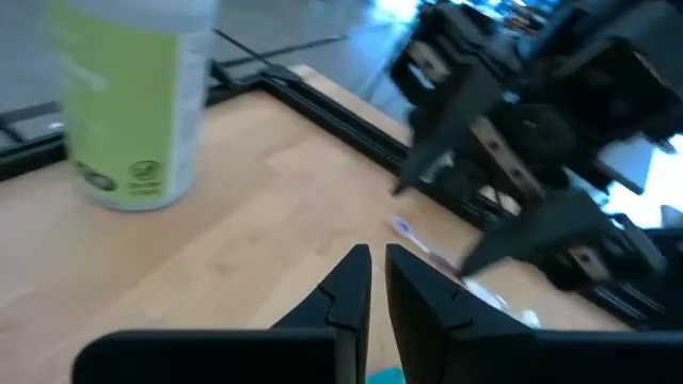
- How far away does pixel (163, 234) sit from the point where this was shot?
A) 33.0 centimeters
B) 49.9 centimeters
C) 14.5 centimeters
D) 21.9 centimeters
- A)
- depth from camera for pixel (205, 193)
A) 38.5 centimeters
B) 72.3 centimeters
C) 20.5 centimeters
- A)
- Compute the depth of pixel (580, 152) in camera coordinates.
A) 10.5 centimeters
B) 17.9 centimeters
- B)
- how far away is pixel (343, 108) from the camera in this shot
A) 61.3 centimeters
B) 549.4 centimeters
C) 127.3 centimeters
D) 264.5 centimeters
- A)
- Along the viewing direction, how far away is pixel (56, 192)?
A) 8.5 centimeters
B) 16.5 centimeters
C) 31.9 centimeters
- C)
